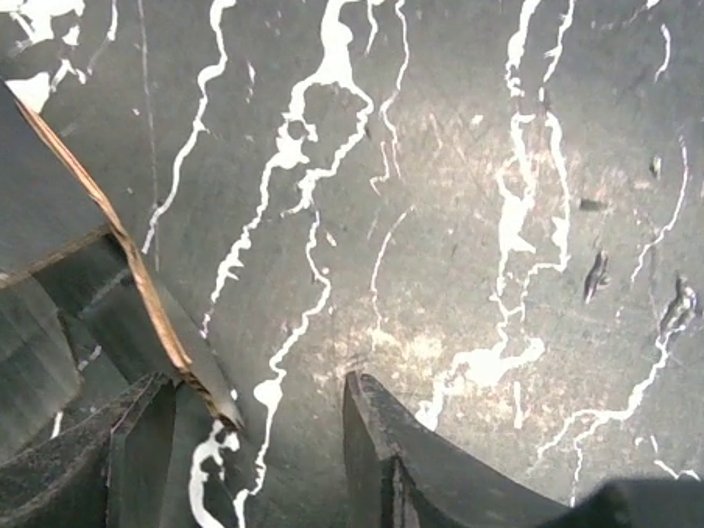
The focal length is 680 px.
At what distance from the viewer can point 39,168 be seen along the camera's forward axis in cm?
10.7

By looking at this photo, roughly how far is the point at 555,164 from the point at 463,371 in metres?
0.06

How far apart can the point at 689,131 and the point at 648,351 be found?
0.06 m

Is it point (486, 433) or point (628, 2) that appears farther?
point (628, 2)

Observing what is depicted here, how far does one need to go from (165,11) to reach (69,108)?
43 mm

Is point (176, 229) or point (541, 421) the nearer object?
point (541, 421)

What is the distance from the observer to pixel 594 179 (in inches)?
7.43

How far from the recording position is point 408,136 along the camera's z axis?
0.20 meters

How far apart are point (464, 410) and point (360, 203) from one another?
2.46 inches

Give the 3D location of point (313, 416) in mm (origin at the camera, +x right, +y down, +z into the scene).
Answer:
(-10, 40, 174)

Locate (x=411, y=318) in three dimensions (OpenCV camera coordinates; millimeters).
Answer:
(15, 15, 180)

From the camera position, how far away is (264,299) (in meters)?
0.18

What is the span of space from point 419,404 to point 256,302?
0.05m

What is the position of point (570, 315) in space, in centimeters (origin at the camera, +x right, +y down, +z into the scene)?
(5.6, 1.3, 17.8)

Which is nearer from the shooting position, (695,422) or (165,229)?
(695,422)

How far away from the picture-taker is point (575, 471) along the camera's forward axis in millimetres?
167

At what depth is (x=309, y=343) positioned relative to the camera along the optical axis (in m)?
0.18

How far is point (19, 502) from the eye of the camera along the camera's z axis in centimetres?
7.3

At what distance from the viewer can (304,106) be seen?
200mm

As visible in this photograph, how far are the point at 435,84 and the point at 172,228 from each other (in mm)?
86

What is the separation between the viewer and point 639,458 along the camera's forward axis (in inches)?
6.59
